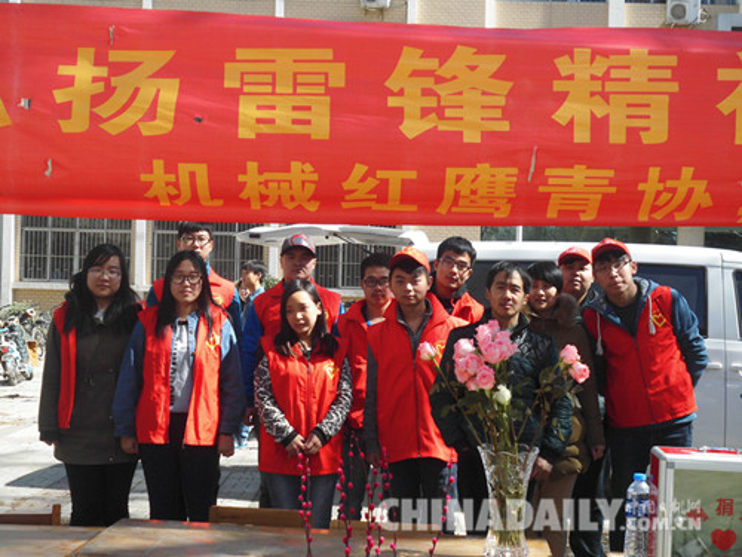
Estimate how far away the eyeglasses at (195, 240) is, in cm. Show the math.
Endpoints: (177, 243), (213, 240)
Physical span ≈ 17.7 cm
Apparent span = sqrt((213 - 177)^2 + (243 - 240)^2) = 36 px
Focal length ≈ 1050 px
Distance from the camera = focal length * physical span / apparent span = 1050 * 17.7 / 36 = 516.2 cm
